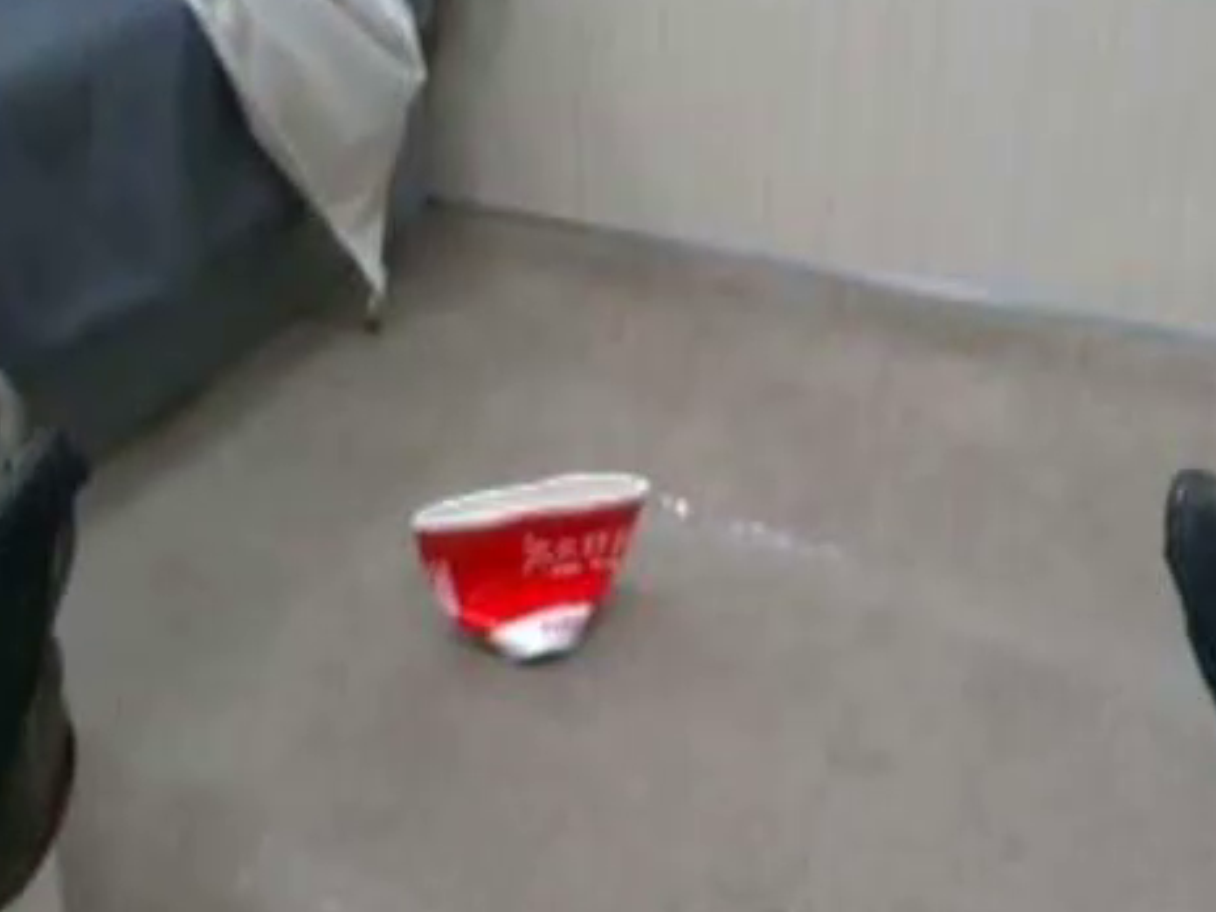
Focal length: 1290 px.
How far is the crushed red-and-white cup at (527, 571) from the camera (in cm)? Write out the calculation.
Physical size ≈ 12.8 cm
Edges: (437, 590), (627, 551)
Apparent size = √((627 − 437)² + (590 − 551)²) = 194 px
Depth = focal length × physical size ÷ apparent size = 1290 × 12.8 ÷ 194 = 85.1 cm
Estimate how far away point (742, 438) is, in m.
1.071
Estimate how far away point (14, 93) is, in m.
0.895
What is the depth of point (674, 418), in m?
1.098
